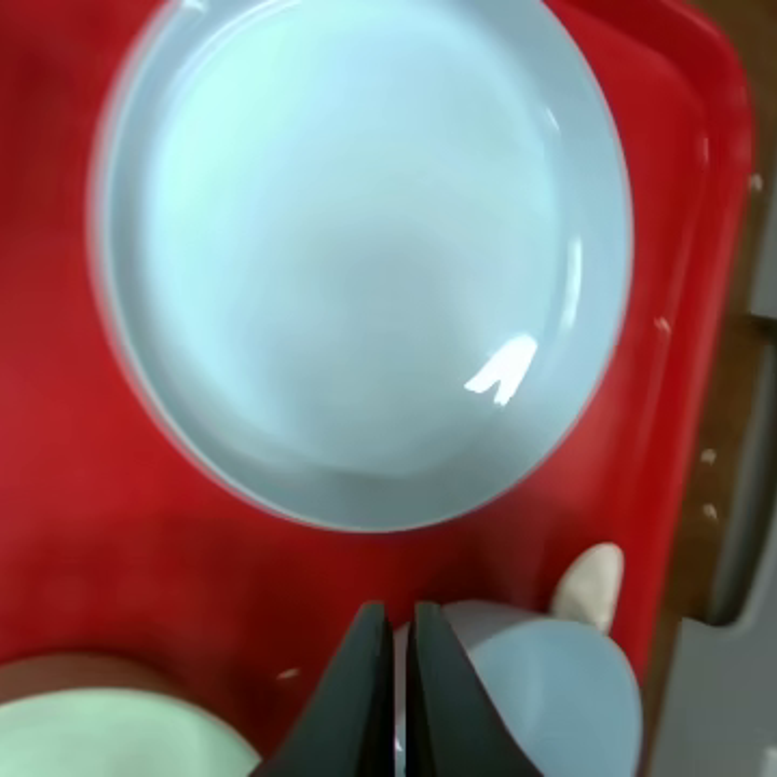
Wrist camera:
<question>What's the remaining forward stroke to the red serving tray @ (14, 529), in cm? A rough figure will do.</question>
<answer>9 centimeters or so.</answer>
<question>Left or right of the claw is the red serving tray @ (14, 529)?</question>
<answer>My answer: left.</answer>
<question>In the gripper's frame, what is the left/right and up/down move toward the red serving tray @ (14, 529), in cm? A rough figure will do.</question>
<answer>You'd move 11 centimeters left and 5 centimeters down.</answer>
